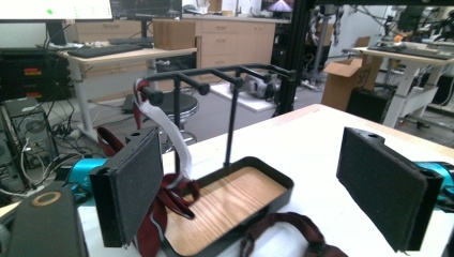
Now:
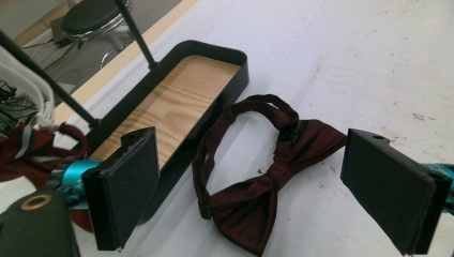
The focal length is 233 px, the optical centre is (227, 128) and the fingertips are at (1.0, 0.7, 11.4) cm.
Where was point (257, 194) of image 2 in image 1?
out of view
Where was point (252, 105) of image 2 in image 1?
[290, 218]
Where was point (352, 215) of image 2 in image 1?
out of view
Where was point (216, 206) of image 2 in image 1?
out of view
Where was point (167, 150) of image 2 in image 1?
[221, 226]
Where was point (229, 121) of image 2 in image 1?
[270, 223]
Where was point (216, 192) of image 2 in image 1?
out of view
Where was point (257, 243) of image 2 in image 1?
out of view
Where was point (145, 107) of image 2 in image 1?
[210, 189]
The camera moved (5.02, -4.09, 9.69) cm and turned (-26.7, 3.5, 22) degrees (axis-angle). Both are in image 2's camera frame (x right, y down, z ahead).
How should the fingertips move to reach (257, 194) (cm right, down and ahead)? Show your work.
Same point in image 1: out of view, so can't triangulate
Depth by eye ≈ 16.8 cm
Right of the camera = (x - centre x) × depth / focal length = (257 - 227) × 16.8 / 233 = 2.2 cm
Down from the camera = (y - centre y) × depth / focal length = (194 - 128) × 16.8 / 233 = 4.8 cm
Offset = (right, down, depth) - fingertips = (2.2, 4.8, 16.8) - (1.0, 0.7, 11.4) = (1.2, 4.1, 5.4) cm
Between the fingers? no
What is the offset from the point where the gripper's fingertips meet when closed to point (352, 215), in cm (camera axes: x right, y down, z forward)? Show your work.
Same point in image 1: out of view, so can't triangulate
Depth by eye ≈ 16.7 cm
Right of the camera ≈ 9.1 cm
Down from the camera ≈ 6.3 cm
Offset = (right, down, depth) - fingertips = (9.1, 6.3, 16.7) - (1.0, 0.7, 11.4) = (8.1, 5.6, 5.3) cm
Between the fingers? no
